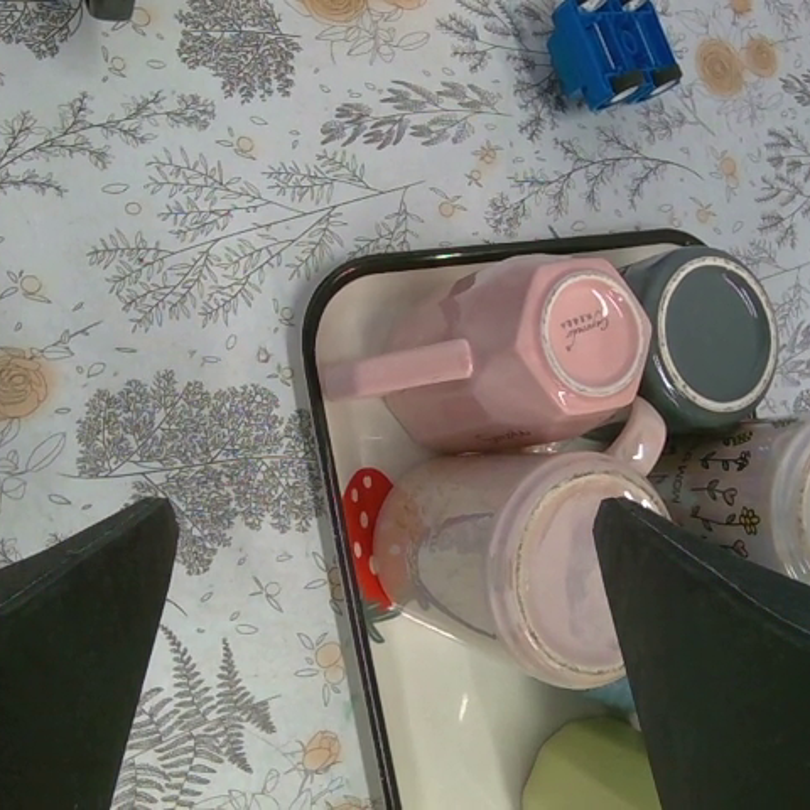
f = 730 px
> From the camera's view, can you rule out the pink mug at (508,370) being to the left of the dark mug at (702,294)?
no
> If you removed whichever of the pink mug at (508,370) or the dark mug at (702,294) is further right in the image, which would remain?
the pink mug
